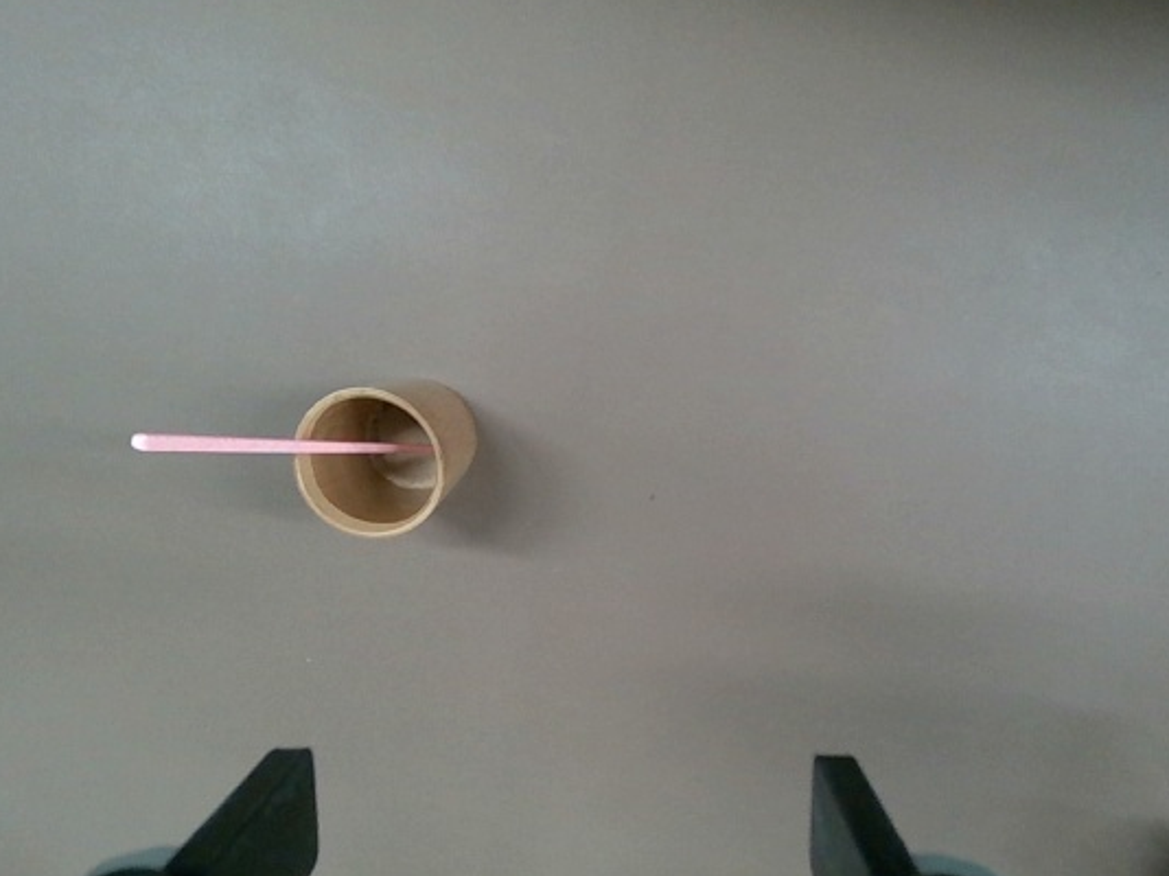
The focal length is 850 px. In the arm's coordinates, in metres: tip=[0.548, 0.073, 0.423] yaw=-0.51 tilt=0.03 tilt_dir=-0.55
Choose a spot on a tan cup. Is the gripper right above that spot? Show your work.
Tan cup: at (375, 496)
Going straight down, the gripper lands at: (589, 481)
Error right in the image ≈ -0.131 m
Error up in the image ≈ 0.001 m
Image right, in the arm's axes = (cos(yaw), sin(yaw)) = (cos(-0.51), sin(-0.51)) = (0.873, -0.488)
Image up, in the arm's axes = (-sin(yaw), cos(yaw)) = (0.488, 0.873)
Move = error right × image right + error up × image up = -0.131 × (0.873, -0.488) + 0.001 × (0.488, 0.873) = (-0.114, 0.065) m
New position = tip + move = (0.548, 0.073) + (-0.114, 0.065) = (0.434, 0.138) m
Length of the move = √((-0.114)² + 0.065²) = 0.131 m
Lined up (within 0.02 m)? 0.131 ≥ 0.02, so no
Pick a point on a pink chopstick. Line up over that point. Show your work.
Pink chopstick: at (147, 441)
Going straight down, the gripper lands at: (589, 481)
Error right in the image ≈ -0.190 m
Error up in the image ≈ 0.048 m
Image right, in the arm's axes = (cos(yaw), sin(yaw)) = (cos(-0.51), sin(-0.51)) = (0.873, -0.488)
Image up, in the arm's axes = (-sin(yaw), cos(yaw)) = (0.488, 0.873)
Move = error right × image right + error up × image up = -0.190 × (0.873, -0.488) + 0.048 × (0.488, 0.873) = (-0.142, 0.135) m
New position = tip + move = (0.548, 0.073) + (-0.142, 0.135) = (0.406, 0.208) m
Length of the move = √((-0.142)² + 0.135²) = 0.196 m
Lined up to begin with (within 0.02 m)? 0.196 ≥ 0.02, so no
